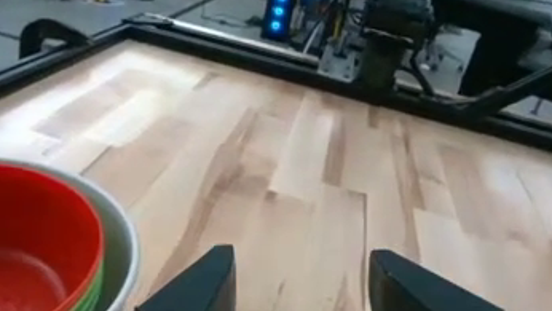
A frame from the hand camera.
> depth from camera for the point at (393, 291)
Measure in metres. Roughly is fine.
About 0.09 metres.
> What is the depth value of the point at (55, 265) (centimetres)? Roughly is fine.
About 26 centimetres from the camera.
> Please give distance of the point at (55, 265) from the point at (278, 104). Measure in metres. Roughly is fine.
The distance is about 0.42 metres.
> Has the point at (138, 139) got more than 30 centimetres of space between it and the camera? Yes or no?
Yes
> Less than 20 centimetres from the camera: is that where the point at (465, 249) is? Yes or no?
No
